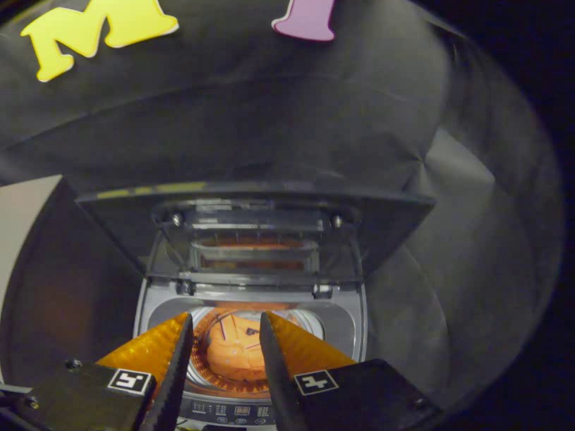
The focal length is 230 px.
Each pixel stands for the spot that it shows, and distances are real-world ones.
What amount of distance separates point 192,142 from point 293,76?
322mm

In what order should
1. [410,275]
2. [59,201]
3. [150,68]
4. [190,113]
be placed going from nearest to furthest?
[59,201], [150,68], [190,113], [410,275]

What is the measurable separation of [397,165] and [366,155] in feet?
0.313

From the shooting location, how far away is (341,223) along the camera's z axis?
209mm

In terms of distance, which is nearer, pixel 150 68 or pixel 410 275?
pixel 150 68

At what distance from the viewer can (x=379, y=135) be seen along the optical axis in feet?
1.745

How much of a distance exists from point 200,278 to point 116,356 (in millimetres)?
240

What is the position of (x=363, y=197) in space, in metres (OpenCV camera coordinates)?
(0.065, -0.017, 0.183)

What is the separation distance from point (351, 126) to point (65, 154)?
80.3 centimetres

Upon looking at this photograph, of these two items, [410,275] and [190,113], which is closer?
[190,113]

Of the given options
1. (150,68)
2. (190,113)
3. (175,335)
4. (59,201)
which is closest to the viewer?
(175,335)

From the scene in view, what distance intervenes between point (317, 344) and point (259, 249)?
0.134 meters

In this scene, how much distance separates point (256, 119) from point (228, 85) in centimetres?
12.5

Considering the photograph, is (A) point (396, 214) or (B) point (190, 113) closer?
(A) point (396, 214)

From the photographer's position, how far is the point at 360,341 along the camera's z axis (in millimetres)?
302

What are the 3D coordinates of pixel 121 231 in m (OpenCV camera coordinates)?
(-0.174, 0.017, 0.194)

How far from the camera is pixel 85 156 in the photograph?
0.425 metres

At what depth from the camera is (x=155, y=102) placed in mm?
380

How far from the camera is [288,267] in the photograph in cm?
29.0

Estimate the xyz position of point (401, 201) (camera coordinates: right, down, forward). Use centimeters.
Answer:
(10.7, -1.6, 18.9)

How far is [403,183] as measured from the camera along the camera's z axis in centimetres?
59.1

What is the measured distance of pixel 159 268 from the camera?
0.276 m

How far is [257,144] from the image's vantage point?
0.582 meters
